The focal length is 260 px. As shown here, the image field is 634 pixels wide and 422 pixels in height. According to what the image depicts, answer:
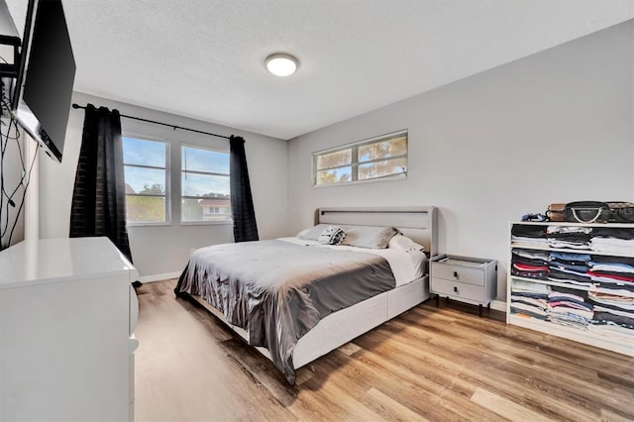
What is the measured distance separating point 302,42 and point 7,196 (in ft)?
8.14

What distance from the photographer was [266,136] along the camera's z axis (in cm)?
528

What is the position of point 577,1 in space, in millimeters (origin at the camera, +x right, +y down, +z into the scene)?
(1887, -1520, 1892)

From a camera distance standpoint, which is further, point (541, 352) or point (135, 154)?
point (135, 154)

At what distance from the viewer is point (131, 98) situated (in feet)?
11.6

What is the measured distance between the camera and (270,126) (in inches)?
185

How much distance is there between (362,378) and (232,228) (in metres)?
3.65

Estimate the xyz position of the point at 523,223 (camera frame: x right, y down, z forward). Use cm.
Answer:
(187, 11, 236)

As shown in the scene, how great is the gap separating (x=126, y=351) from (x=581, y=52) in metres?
3.85

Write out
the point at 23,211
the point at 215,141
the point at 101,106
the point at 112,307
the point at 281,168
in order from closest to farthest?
the point at 112,307
the point at 23,211
the point at 101,106
the point at 215,141
the point at 281,168

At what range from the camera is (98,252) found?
131 centimetres

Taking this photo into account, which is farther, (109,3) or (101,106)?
(101,106)

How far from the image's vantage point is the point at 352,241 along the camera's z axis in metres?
3.52

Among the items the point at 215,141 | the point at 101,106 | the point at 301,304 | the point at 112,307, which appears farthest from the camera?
the point at 215,141

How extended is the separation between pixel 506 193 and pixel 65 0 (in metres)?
4.12

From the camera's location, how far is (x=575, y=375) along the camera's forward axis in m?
1.70

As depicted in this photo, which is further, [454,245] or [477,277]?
[454,245]

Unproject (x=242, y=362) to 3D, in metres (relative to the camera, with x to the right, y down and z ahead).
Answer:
(-0.54, 1.10, 1.89)

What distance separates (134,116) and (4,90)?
2783 millimetres

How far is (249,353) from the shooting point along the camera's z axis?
201 centimetres

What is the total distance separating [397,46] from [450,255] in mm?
2364

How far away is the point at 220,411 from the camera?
1.43 m

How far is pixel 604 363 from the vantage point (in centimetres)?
183
